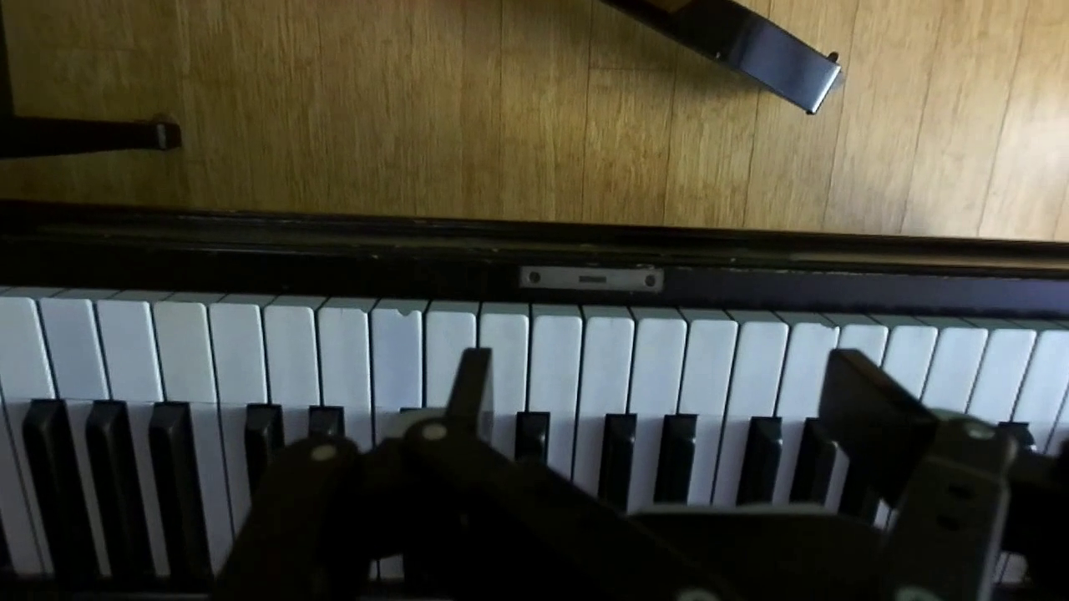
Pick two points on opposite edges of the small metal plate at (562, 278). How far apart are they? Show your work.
Actual size: about 6.7 cm
Opposite edges: (520, 278), (663, 280)
Apparent size = sqrt((663 - 520)^2 + (280 - 278)^2) = 143 px
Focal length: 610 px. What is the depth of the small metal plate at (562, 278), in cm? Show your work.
Depth = focal length * actual size / apparent size = 610 * 6.7 / 143 = 28.6 cm
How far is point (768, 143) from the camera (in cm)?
96.0
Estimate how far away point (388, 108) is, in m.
0.923
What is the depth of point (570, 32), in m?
0.903
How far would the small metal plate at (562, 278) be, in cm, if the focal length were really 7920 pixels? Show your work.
Depth = focal length * actual size / apparent size = 7920 * 6.7 / 143 = 371.1 cm
